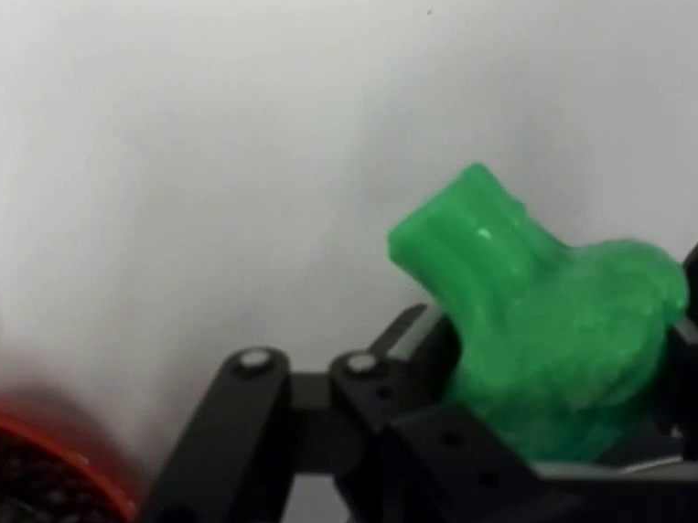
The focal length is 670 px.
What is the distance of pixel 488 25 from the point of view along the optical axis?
234 mm

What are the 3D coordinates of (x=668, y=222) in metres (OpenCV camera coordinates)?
(0.123, -0.015, 0.247)

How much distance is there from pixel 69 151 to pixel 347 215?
0.107 m

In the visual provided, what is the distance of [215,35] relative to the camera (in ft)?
0.807

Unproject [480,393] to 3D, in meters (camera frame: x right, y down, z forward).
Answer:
(0.024, 0.024, 0.123)

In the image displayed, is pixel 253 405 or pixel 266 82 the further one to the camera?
pixel 266 82

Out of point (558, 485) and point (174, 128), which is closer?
point (558, 485)

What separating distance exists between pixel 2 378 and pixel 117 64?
14.1cm

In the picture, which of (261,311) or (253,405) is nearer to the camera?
(253,405)

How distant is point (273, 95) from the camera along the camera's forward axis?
0.820 ft

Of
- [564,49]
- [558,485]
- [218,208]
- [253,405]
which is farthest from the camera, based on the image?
[218,208]

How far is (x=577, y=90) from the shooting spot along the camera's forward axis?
237mm

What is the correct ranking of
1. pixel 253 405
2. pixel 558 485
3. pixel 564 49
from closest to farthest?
pixel 558 485, pixel 253 405, pixel 564 49

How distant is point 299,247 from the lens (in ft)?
0.872

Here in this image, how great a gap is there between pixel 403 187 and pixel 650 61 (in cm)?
10.1

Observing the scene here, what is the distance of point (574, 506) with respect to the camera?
8.0cm

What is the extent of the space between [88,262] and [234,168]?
71 millimetres

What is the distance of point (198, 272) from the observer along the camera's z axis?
0.273 metres

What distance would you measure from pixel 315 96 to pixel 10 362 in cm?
16.9

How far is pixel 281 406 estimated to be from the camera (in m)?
0.114

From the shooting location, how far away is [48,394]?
29.6 cm

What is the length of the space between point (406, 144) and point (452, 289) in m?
0.127

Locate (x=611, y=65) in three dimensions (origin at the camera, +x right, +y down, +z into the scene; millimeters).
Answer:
(95, -71, 233)
